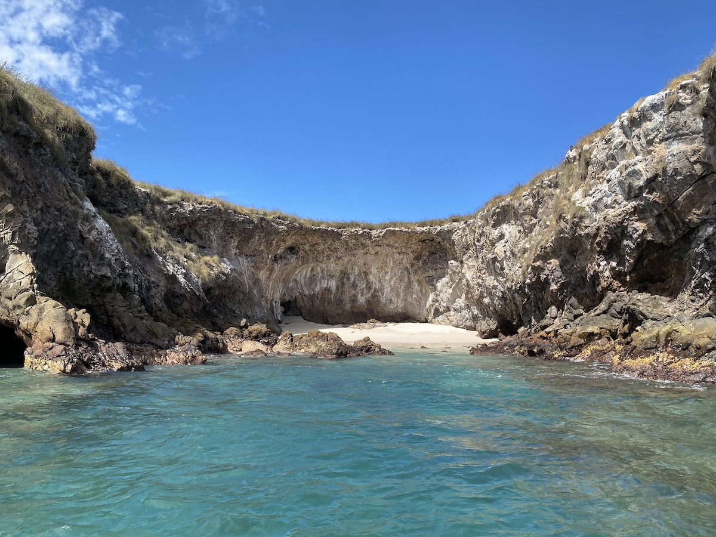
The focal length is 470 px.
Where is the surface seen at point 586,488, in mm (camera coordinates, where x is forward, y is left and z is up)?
(4500, -2203, -2122)

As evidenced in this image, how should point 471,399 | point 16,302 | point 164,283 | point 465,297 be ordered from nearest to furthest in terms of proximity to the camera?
point 471,399
point 16,302
point 164,283
point 465,297

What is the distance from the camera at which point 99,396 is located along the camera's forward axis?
8.39 m

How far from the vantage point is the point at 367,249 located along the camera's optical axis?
31641 millimetres

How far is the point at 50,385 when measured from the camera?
356 inches

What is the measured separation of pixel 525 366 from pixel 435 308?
1784cm

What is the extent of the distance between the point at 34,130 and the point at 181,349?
843 cm

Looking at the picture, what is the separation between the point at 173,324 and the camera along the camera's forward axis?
18016 mm

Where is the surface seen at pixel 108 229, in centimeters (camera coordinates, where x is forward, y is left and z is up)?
(1664, 889, 139)

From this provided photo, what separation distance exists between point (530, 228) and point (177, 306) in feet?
54.3

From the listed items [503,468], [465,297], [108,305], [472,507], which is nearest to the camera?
[472,507]

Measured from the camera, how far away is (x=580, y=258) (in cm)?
1770

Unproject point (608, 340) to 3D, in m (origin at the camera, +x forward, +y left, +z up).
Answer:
(14.93, -7.99, -2.30)

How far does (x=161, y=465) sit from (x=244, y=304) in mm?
22297

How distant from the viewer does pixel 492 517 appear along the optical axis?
401cm

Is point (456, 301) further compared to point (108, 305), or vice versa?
point (456, 301)

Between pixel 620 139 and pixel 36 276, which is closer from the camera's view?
pixel 36 276

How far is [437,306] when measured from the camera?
103 ft

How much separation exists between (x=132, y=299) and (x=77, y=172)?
5.96 m

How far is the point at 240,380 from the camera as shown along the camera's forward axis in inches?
437

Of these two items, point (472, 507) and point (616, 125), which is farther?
point (616, 125)

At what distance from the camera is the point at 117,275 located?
1582cm

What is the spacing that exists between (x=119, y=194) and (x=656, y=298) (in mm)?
22094
